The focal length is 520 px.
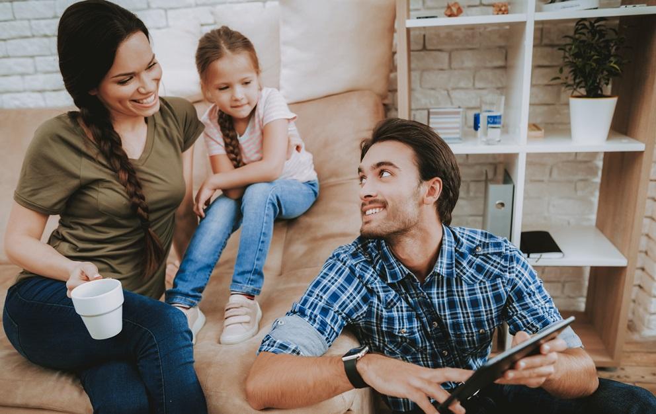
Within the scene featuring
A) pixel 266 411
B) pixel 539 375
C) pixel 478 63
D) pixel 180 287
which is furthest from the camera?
pixel 478 63

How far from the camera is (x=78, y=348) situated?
1.24 m

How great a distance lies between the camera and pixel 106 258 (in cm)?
143

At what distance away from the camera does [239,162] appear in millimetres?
1752

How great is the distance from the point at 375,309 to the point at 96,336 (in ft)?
2.02

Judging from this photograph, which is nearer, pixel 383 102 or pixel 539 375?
pixel 539 375

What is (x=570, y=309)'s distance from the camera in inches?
90.2

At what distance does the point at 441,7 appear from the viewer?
200cm

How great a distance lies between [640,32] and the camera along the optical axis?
1.73m

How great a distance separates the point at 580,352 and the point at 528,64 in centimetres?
96

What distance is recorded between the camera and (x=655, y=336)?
2082 millimetres

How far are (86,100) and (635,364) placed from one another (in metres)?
2.10

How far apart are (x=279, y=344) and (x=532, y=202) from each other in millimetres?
1497

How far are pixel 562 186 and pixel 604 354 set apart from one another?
68 cm

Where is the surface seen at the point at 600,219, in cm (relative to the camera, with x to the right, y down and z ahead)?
(111, 5, 210)

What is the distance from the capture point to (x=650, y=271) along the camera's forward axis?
6.73 feet

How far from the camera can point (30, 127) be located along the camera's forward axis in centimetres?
214

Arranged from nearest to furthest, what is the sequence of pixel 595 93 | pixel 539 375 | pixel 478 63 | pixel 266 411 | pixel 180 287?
1. pixel 539 375
2. pixel 266 411
3. pixel 180 287
4. pixel 595 93
5. pixel 478 63

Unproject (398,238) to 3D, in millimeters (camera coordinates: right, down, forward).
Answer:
(166, 74, 1213)

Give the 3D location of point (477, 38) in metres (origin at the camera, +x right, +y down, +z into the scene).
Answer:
(0.59, -0.67, 2.05)

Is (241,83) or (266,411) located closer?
(266,411)

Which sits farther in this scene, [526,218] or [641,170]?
[526,218]

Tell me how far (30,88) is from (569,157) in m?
2.42
